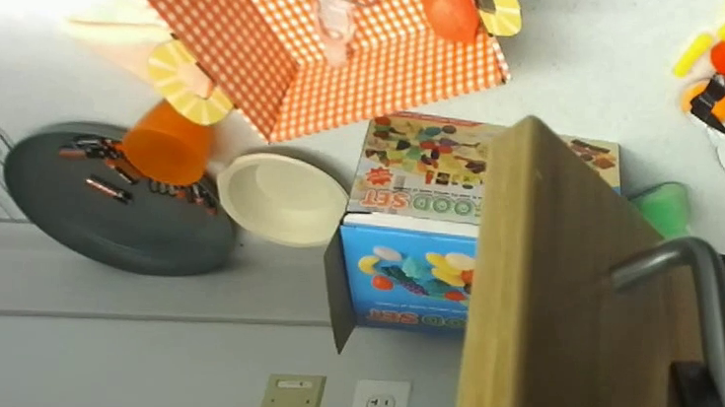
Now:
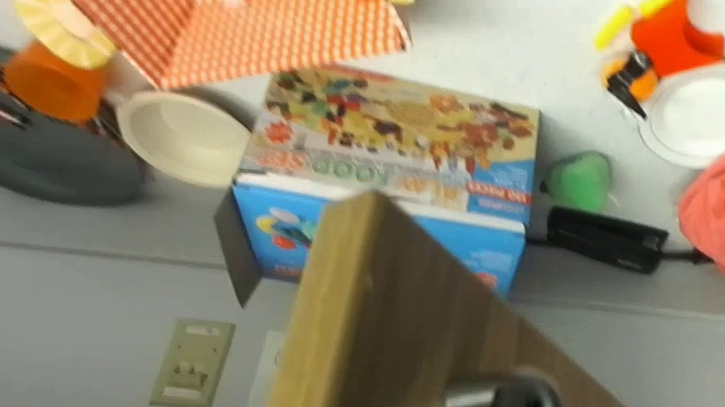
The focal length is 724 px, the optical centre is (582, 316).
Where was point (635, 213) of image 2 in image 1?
[711, 241]
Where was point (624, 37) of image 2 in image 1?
[704, 62]
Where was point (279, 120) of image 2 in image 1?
[378, 166]
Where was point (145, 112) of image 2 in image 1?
[242, 177]
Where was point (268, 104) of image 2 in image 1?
[367, 153]
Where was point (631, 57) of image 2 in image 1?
[712, 80]
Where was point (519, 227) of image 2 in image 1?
hidden
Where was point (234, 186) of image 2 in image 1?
[341, 227]
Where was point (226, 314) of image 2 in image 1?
[316, 367]
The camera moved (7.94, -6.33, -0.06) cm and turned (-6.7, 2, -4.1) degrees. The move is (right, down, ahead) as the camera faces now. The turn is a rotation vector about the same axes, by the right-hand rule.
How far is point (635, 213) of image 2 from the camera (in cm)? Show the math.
In image 1: (711, 241)
Lens distortion: small
Without the rotation = (711, 241) rotated by (6.7, -2, 4.1) degrees = (695, 163)
Shift in x = 695 - 635 = 60 px
Pixels from centre = 695 - 582 = 113 px
Depth = (focal length × move right - pixels from centre × move ahead) / shift = (724 × 7.94 - 113 × (-0.06)) / 60 = (5748.56 - (-6.78)) / 60 = 5755.34 / 60 = 95.9 cm
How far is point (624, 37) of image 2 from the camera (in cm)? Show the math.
In image 1: (704, 62)
Lens distortion: small
Without the rotation = (704, 62) rotated by (6.7, -2, 4.1) degrees = (705, -27)
Shift in x = 705 - 624 = 81 px
Pixels from centre = 705 - 582 = 123 px
Depth = (focal length × move right - pixels from centre × move ahead) / shift = (724 × 7.94 - 123 × (-0.06)) / 81 = (5748.56 - (-7.38)) / 81 = 5755.94 / 81 = 71.1 cm
